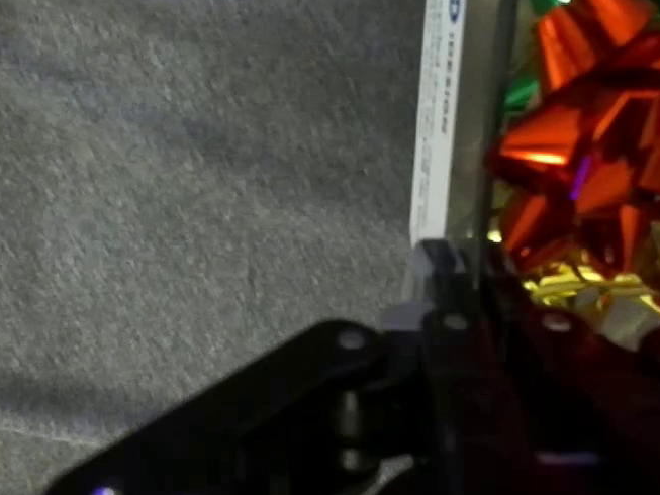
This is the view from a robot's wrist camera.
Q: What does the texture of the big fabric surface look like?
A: It looks speckled and slightly fuzzy, like felt.
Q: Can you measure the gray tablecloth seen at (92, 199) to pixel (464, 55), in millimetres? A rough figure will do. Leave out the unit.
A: 147
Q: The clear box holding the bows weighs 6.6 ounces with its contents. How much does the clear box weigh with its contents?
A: 6.6 ounces
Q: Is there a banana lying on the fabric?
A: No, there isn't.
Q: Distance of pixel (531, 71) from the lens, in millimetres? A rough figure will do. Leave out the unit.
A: 160
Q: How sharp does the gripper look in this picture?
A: The gripper looks dark and rather blurry.
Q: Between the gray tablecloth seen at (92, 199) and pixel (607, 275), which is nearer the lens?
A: pixel (607, 275)
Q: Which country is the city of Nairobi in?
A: Nairobi is in Kenya.
